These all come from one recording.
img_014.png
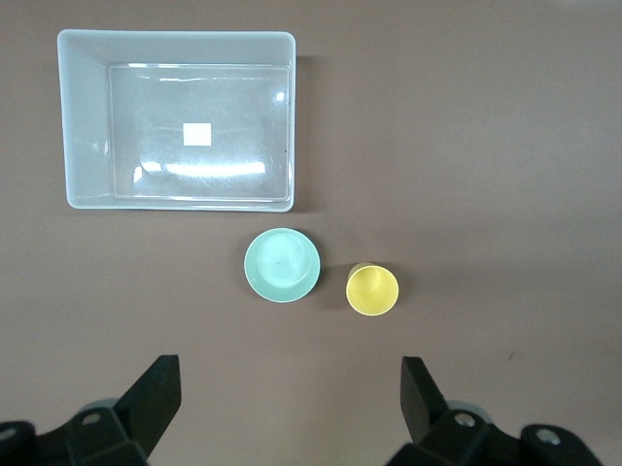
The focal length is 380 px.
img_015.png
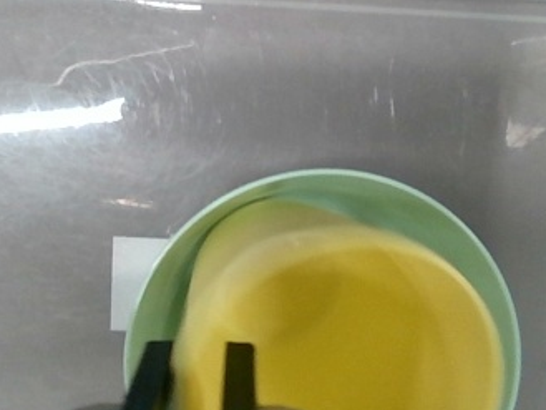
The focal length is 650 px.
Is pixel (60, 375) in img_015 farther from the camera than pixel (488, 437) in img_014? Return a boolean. true
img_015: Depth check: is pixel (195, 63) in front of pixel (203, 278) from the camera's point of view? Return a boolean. false
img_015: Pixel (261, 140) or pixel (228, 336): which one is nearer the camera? pixel (228, 336)
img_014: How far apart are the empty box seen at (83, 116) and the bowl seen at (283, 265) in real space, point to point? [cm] 37.8
